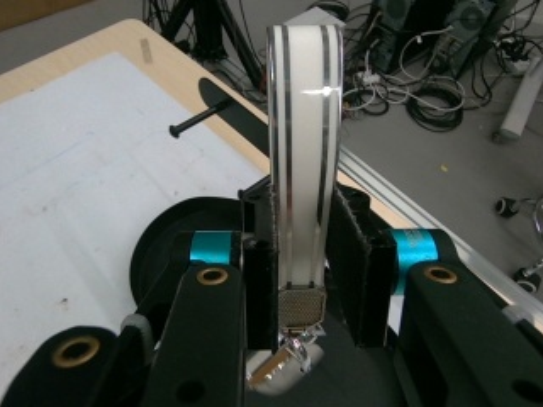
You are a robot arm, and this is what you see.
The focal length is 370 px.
Operator: At what distance from the camera does pixel (95, 153) appear? Measure in mm. Use a full sentence.
Robot: From where the picture was taken, pixel (95, 153) is about 444 millimetres away.
Operator: At what distance from the camera does the white strap located at (304, 143) appear? Measure in mm. Use a full sentence.
Robot: From where the picture was taken, the white strap located at (304, 143) is about 94 millimetres away.
Operator: At what distance from the camera does pixel (27, 121) appear? Measure in mm. Use a full sentence.
Robot: From where the picture was taken, pixel (27, 121) is about 467 millimetres away.
Operator: At what distance from the camera does pixel (414, 197) appear? Measure in mm. Use a full sentence.
Robot: From where the picture was taken, pixel (414, 197) is about 1197 millimetres away.
Operator: At what distance from the camera does pixel (133, 340) appear? Measure in mm. Use a full sentence.
Robot: From where the picture was taken, pixel (133, 340) is about 58 millimetres away.
Operator: At what distance from the camera does pixel (194, 289) appear? Measure in mm. Use a full sentence.
Robot: From where the picture was taken, pixel (194, 289) is about 64 millimetres away.
Operator: Depth to pixel (416, 319), please. Measure in mm. Tell me briefly.
Robot: The distance between the lens and pixel (416, 319) is 65 millimetres.
Operator: Estimate how far from the lens pixel (423, 258) is. Measure in mm. Tell me briefly.
Robot: Pixel (423, 258) appears at a camera distance of 78 millimetres.
